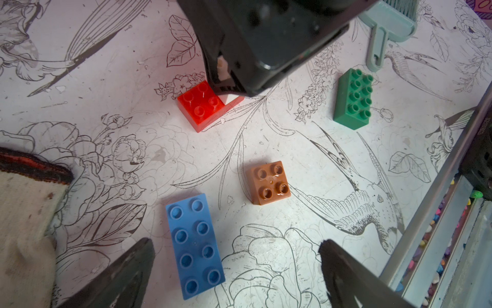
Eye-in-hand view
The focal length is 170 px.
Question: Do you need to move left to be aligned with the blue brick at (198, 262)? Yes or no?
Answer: Yes.

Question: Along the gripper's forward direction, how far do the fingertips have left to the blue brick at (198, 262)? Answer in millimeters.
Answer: Approximately 20 mm.

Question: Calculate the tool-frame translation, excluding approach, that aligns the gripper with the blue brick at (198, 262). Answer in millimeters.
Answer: Left 30 mm and down 43 mm.

